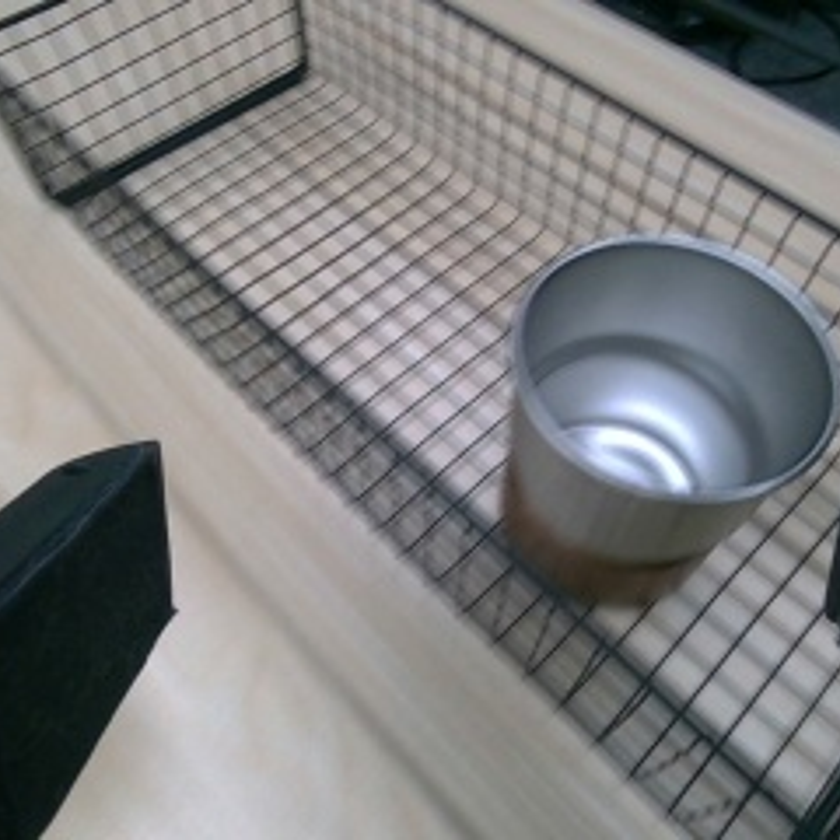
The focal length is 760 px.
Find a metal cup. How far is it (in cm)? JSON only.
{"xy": [673, 358], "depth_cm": 22.6}
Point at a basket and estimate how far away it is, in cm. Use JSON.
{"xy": [327, 162], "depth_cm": 34.9}
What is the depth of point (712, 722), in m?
0.220
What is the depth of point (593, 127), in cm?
36.2
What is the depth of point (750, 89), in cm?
37.9
